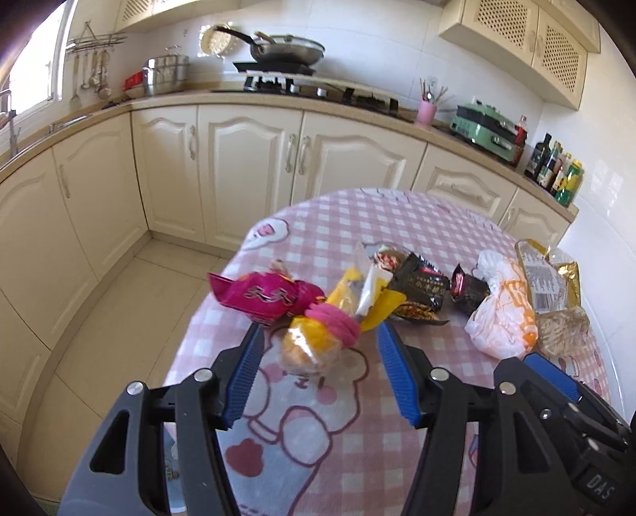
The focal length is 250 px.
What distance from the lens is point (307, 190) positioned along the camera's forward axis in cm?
87.1

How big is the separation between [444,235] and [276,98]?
0.684 m

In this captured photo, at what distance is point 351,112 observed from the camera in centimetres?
65.3

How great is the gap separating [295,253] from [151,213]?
1.246m

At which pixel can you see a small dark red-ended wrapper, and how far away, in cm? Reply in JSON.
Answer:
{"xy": [466, 288], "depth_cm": 20.7}

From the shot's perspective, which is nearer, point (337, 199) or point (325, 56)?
point (337, 199)

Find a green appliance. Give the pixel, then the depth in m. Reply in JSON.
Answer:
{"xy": [486, 127], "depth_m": 0.682}

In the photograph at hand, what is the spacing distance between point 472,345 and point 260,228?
0.769 ft

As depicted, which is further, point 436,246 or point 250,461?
point 436,246

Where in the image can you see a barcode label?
(550, 286)

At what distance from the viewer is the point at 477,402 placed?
0.063 meters

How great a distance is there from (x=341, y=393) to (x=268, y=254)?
0.436 feet

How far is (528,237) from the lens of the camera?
0.783 metres

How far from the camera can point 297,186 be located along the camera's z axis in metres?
0.867

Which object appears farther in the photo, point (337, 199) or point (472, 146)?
point (472, 146)

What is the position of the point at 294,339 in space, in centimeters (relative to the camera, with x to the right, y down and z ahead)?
(-1.2, 3.5, 11.0)

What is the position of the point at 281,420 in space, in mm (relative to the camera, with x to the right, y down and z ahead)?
(-22, 87, 115)

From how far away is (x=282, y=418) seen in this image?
0.116 metres

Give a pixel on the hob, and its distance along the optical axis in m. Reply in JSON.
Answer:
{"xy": [268, 84], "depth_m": 0.832}

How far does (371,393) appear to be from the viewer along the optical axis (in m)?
0.137

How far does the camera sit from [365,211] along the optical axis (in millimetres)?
306

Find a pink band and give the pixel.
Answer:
[336,321]
